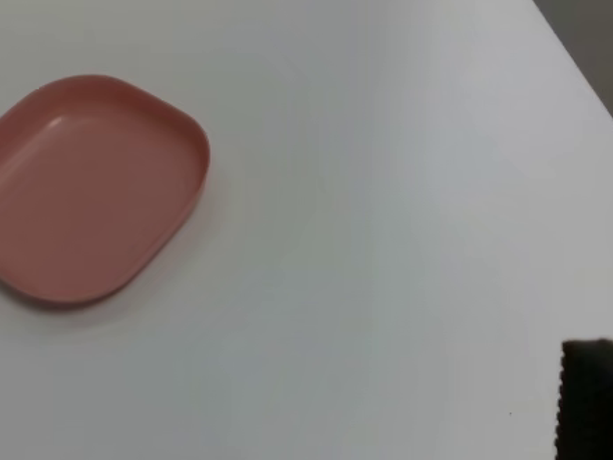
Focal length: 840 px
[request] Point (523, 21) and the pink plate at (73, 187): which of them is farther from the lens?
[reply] Point (523, 21).
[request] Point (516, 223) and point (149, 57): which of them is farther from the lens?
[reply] Point (149, 57).
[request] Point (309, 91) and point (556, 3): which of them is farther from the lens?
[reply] Point (556, 3).
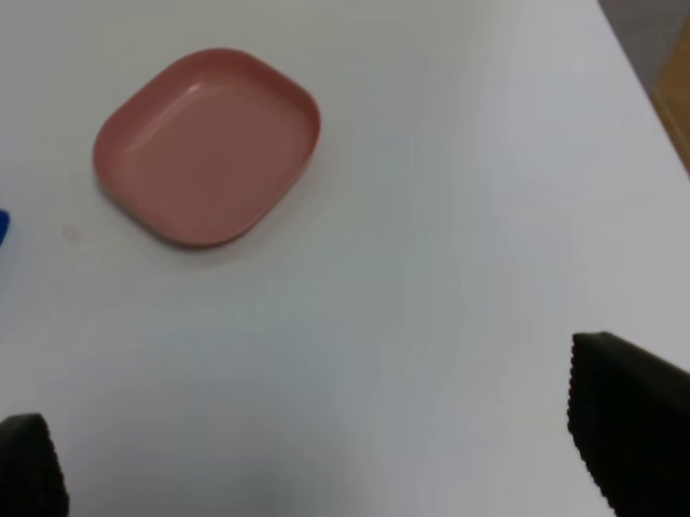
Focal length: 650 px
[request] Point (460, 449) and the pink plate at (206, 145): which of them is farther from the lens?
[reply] The pink plate at (206, 145).
